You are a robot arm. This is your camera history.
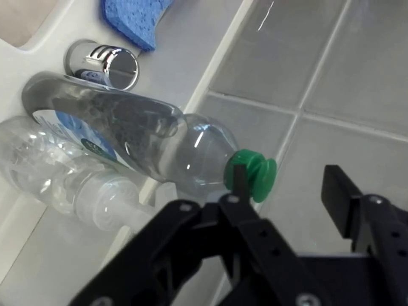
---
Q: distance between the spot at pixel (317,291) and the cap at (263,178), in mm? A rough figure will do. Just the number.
113

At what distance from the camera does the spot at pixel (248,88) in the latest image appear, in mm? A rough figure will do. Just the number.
293

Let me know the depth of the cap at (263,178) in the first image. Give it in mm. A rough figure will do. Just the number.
181

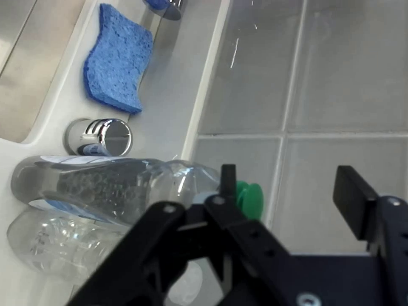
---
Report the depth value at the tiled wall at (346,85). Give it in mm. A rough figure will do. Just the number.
264

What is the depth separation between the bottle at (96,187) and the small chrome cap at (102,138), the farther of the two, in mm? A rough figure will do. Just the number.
77

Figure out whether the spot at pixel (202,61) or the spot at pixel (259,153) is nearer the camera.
spot at pixel (259,153)

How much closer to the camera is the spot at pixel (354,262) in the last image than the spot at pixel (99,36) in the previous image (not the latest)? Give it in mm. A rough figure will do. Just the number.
231

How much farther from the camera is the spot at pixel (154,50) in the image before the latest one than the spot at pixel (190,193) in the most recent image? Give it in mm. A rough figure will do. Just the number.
150

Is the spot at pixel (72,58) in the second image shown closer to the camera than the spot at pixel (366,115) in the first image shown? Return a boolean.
False

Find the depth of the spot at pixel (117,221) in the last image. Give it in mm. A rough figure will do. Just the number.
218

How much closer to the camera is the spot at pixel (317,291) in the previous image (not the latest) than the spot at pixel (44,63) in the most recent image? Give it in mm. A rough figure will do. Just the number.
324

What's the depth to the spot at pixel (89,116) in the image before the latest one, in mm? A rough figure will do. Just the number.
226

